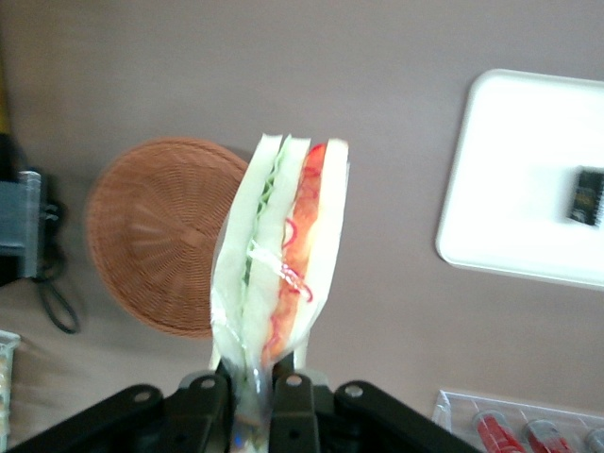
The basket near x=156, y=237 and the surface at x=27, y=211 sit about 169mm from each other.
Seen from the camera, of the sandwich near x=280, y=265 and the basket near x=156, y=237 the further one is the basket.
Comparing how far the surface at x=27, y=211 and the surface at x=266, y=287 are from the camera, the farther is the surface at x=27, y=211.
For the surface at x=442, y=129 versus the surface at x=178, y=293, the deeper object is the surface at x=178, y=293.
